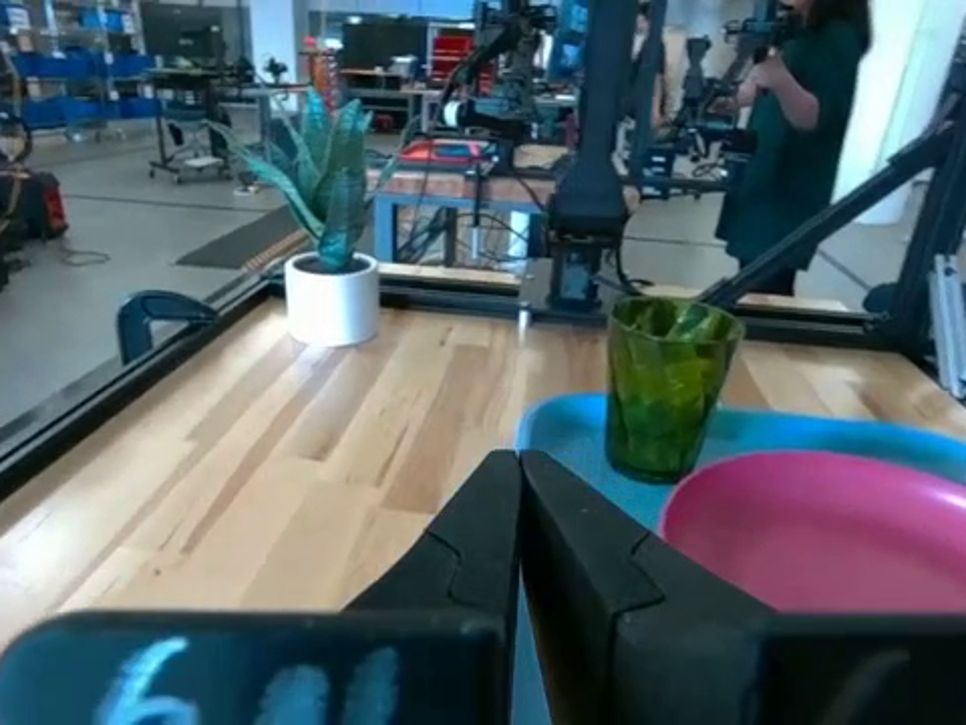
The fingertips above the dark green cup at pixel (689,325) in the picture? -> no
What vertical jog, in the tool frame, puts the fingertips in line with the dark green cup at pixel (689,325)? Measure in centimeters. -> 7.7 down
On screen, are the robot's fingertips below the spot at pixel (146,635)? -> no
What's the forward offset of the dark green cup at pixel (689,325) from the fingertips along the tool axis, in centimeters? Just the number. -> 36.1
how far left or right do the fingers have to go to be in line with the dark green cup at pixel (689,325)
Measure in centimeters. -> 15.3 to the right
